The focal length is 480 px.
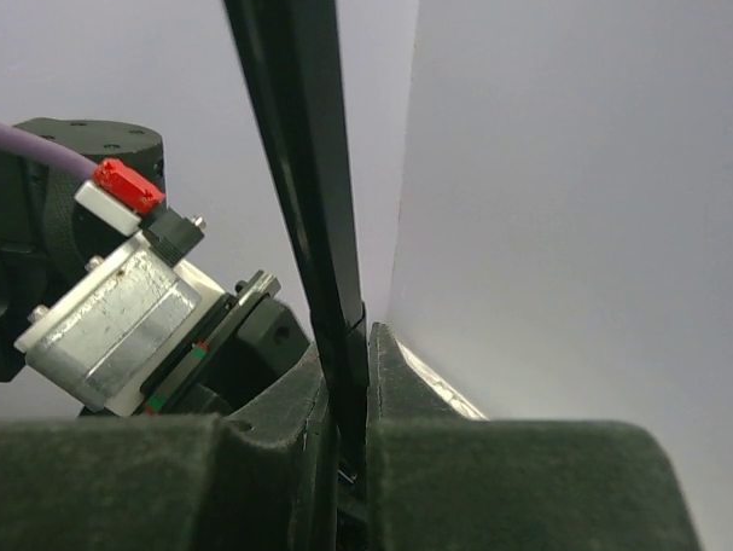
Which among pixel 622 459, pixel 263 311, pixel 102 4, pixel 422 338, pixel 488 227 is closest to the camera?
pixel 622 459

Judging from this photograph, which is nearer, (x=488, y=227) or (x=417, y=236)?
(x=488, y=227)

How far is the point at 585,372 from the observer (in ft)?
2.114

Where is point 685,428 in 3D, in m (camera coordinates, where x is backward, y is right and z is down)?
(-0.541, 0.373, 0.179)

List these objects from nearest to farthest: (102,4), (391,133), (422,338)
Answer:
(102,4) → (391,133) → (422,338)

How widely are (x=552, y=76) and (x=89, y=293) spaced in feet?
2.034

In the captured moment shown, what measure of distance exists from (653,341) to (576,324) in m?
0.105

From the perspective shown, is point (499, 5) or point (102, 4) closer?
point (102, 4)

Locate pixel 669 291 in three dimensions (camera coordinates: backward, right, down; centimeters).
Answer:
(-52.7, 34.5, 1.9)

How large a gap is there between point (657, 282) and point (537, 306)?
18.0cm

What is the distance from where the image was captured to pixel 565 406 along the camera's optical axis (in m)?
0.684

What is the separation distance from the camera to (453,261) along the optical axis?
832 millimetres

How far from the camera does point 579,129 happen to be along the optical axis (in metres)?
0.581

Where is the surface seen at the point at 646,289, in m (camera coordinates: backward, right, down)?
(-0.549, 0.331, 0.016)

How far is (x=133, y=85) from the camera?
1.941 feet

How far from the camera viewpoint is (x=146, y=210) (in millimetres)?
143

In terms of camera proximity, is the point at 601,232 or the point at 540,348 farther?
the point at 540,348

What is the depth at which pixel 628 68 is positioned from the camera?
516 mm

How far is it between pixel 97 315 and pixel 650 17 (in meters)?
0.590

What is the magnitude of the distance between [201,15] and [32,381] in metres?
0.563

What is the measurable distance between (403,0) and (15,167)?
2.291 feet

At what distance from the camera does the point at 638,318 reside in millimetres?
565

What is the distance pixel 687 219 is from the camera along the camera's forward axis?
496mm
